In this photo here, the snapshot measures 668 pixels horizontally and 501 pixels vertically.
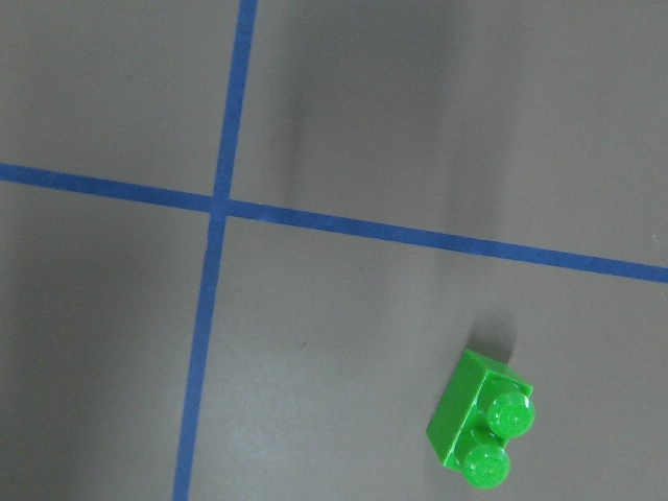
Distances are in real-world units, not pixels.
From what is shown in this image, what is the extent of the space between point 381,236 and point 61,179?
0.192m

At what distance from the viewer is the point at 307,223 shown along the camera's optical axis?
0.960ft

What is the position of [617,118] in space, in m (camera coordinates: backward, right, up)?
(-0.298, 0.175, 0.081)

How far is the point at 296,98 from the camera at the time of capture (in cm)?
28.4

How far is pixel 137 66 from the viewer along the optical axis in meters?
0.276

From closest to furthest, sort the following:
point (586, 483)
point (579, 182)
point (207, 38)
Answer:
point (207, 38)
point (579, 182)
point (586, 483)

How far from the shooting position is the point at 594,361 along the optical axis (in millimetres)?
316

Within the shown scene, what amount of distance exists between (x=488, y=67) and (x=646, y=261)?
0.528 ft

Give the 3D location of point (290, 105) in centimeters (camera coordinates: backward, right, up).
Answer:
(-28.5, -2.6, 8.4)

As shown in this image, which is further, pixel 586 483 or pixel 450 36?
pixel 586 483

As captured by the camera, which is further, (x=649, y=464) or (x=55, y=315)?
(x=649, y=464)

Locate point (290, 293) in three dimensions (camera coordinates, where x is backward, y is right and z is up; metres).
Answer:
(-0.297, -0.027, -0.028)

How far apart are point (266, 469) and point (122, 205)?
187 mm

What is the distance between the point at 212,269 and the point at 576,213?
22.9 centimetres

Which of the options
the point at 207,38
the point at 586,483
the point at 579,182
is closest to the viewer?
the point at 207,38

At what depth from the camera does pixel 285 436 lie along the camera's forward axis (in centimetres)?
30.7

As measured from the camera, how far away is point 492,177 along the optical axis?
29.7 cm

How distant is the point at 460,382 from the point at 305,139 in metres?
0.176

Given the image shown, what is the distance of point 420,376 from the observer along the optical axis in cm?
30.9

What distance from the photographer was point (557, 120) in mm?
296

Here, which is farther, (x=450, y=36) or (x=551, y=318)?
(x=551, y=318)

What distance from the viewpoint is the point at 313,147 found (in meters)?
0.288

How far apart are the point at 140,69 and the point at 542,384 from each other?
31.5 cm
